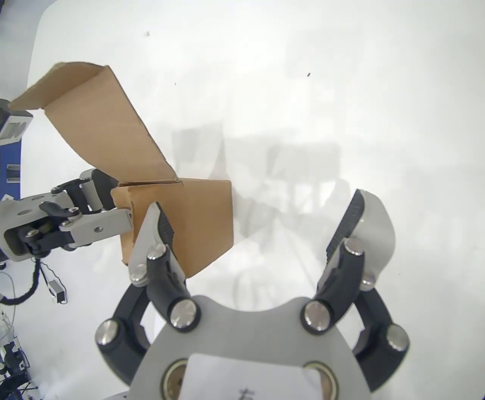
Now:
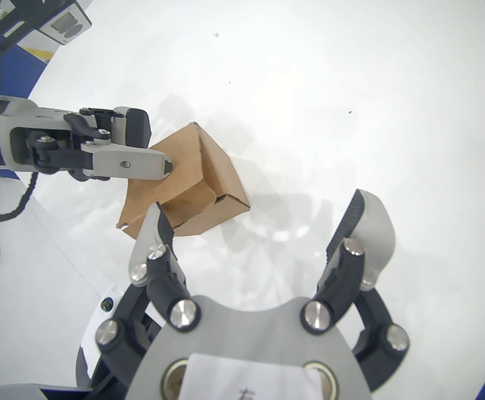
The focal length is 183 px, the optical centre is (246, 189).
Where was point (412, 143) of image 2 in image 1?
[389, 86]
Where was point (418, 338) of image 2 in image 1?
[434, 307]
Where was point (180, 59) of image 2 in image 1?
[123, 74]
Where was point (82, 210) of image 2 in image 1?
[98, 248]
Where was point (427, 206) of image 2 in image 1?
[422, 161]
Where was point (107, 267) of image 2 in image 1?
hidden
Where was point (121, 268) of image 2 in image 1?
hidden
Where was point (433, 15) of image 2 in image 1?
out of view
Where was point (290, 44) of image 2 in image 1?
[221, 11]
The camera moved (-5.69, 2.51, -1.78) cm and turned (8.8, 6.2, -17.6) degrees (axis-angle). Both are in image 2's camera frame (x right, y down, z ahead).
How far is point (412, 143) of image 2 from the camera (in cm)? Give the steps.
In image 1: (389, 86)
Lens distortion: small
Without the rotation = (389, 86) rotated by (-8.8, -6.2, 17.6) degrees = (370, 164)
Shift in x = 370 - 412 = -42 px
Pixels from centre = 370 - 246 = 124 px
Depth = (focal length · move right - pixels from centre · move ahead) / shift = (183 · (-5.69) - 124 · (-1.78)) / (-42) = (-1041.27 - (-220.72)) / (-42) = -820.55 / (-42) = 19.5 cm
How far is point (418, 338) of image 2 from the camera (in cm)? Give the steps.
In image 1: (434, 307)
Lens distortion: too large to triangulate
Estimated depth ≈ 15.8 cm
